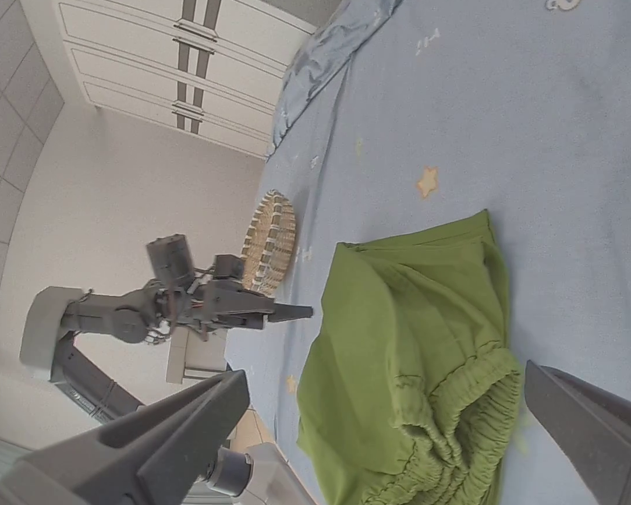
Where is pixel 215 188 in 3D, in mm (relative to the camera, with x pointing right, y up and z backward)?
(-989, 603, -2896)

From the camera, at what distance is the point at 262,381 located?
2.328 ft

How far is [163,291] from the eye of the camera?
0.408 m

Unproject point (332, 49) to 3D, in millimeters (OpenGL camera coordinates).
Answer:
(26, 555, -729)

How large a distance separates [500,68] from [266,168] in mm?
1336

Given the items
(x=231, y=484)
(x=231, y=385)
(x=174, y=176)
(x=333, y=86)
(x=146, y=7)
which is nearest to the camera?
(x=231, y=385)

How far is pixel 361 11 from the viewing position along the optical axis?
1.889 ft

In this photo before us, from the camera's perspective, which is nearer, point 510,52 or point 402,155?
point 510,52

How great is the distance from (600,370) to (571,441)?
114 millimetres

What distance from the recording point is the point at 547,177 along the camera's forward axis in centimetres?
17.0

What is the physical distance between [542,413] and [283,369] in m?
0.561

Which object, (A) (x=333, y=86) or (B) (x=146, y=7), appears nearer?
(A) (x=333, y=86)

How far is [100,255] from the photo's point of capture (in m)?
2.751

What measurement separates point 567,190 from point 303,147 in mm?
784

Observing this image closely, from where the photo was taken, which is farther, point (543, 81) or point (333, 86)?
point (333, 86)

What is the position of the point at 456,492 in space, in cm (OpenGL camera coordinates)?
(9.0, -17.4, -16.8)

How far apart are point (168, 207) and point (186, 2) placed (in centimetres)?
207.9

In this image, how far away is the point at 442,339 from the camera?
20.1 cm

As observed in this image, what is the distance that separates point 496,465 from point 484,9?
45.1 centimetres

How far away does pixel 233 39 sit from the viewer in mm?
1348

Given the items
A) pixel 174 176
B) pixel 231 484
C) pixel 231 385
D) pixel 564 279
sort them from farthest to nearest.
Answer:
pixel 174 176 → pixel 231 484 → pixel 564 279 → pixel 231 385

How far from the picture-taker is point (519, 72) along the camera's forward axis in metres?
0.202

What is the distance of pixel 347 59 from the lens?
686 mm
